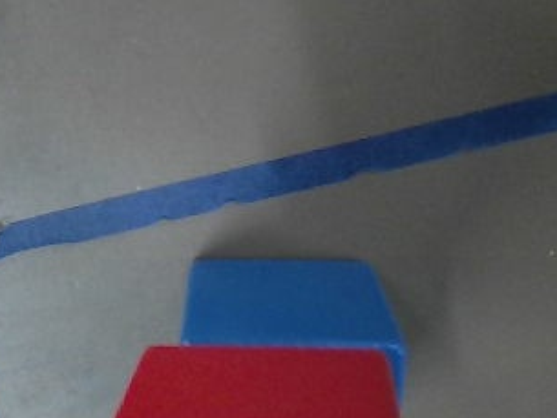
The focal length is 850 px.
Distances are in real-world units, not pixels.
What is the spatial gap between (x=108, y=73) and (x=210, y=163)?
0.113 feet

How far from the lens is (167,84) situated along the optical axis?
8.35 inches

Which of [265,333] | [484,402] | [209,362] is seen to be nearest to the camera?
[209,362]

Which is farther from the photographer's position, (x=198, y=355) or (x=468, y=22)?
(x=468, y=22)

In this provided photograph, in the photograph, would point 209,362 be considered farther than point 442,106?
No

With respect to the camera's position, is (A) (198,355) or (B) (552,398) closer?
(A) (198,355)

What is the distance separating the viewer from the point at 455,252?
0.229 m

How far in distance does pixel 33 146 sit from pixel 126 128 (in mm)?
25

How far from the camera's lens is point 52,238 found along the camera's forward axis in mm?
223

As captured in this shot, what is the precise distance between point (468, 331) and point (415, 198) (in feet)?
0.136

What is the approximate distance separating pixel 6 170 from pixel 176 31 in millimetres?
57

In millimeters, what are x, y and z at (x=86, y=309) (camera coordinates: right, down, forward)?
(-53, 28, 230)

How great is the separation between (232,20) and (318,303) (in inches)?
2.81

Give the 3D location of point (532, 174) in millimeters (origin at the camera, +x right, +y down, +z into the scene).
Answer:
(64, -9, 224)

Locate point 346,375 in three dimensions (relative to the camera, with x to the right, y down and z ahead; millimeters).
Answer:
(12, 29, 151)

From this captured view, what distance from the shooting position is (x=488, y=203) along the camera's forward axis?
22.6cm

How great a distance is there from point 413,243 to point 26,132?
10.5 cm

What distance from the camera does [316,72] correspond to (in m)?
0.213

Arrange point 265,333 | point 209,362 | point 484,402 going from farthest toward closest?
point 484,402
point 265,333
point 209,362

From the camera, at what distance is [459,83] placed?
216 millimetres

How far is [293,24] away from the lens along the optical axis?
0.209 m

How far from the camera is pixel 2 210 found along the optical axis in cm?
22.0

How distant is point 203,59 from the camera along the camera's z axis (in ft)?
0.690
